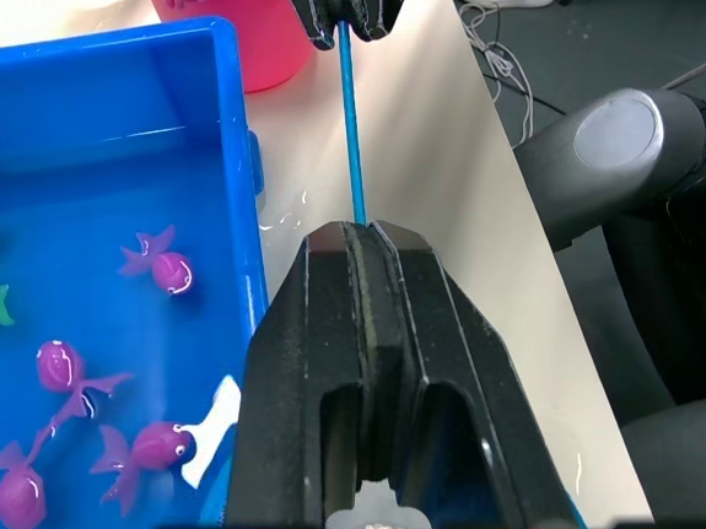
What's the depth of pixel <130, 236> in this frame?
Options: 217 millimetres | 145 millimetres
217 millimetres

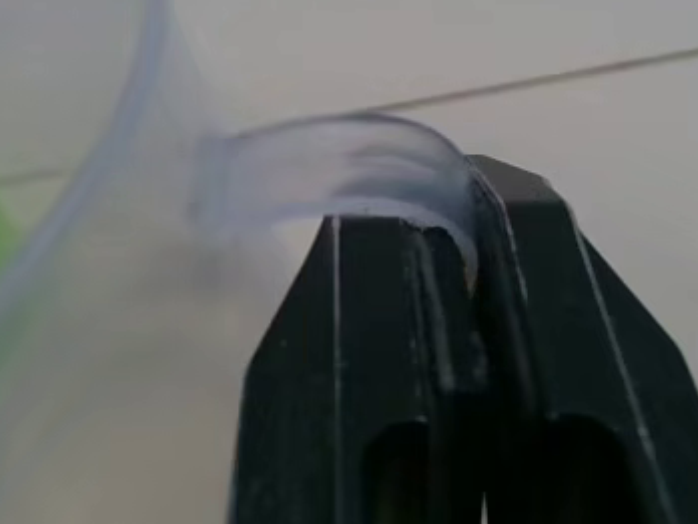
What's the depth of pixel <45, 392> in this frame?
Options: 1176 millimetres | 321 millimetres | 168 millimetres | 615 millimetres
168 millimetres

